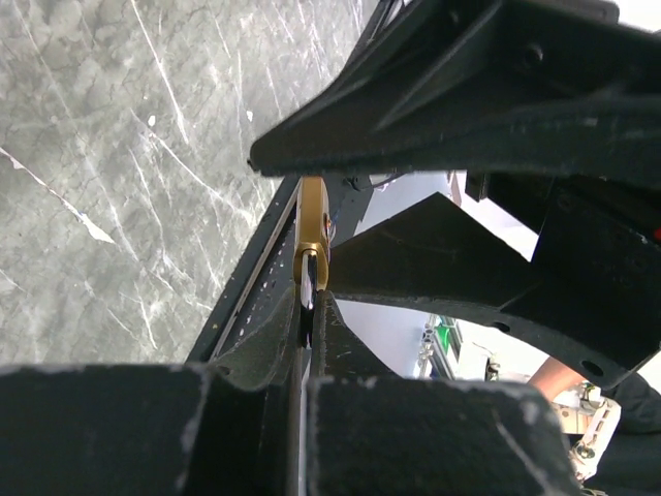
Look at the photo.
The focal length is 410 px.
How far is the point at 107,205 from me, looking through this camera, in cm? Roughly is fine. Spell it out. twenty-six centimetres
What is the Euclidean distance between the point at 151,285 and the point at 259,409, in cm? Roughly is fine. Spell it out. twenty-seven centimetres
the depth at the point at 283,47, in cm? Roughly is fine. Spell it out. forty-one centimetres
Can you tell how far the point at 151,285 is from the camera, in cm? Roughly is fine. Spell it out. twenty-eight centimetres
